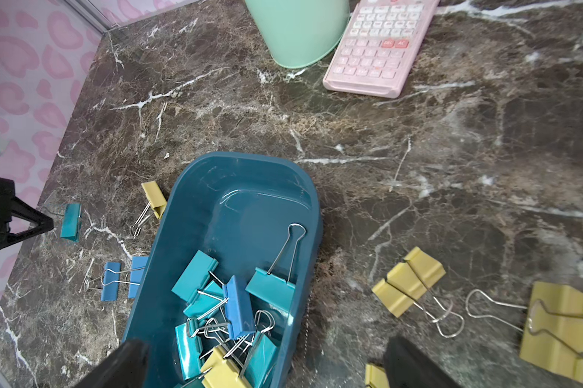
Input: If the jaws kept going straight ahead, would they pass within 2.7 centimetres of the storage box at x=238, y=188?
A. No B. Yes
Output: A.
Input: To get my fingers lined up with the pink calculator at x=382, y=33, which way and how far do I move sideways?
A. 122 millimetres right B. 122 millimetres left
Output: A.
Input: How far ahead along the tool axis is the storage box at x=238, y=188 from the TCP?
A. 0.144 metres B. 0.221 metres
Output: B.
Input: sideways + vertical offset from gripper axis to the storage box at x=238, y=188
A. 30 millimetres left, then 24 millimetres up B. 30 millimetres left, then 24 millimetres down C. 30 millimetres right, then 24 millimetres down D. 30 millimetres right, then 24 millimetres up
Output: B.
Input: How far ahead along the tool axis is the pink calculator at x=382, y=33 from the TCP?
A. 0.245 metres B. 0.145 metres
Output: A.
